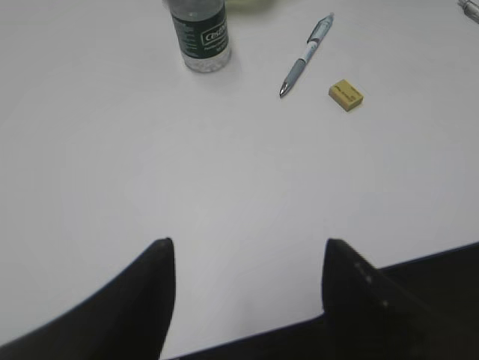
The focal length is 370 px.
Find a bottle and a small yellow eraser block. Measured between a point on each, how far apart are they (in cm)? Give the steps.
Bottle: at (198, 19), depth ≈ 37.2 cm
Small yellow eraser block: at (343, 93), depth ≈ 40.3 cm
Gap in the image plane ≈ 16.8 cm
Depth gap = 40.3 − 37.2 = 3.1 cm
Straight-line distance = √(gap in the image plane² + depth gap²) = √(16.8² + 3.1²) = 17.1 cm
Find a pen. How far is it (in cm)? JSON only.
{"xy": [322, 29], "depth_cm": 45.3}
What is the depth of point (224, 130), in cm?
39.9
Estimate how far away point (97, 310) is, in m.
0.078
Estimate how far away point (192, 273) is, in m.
0.327
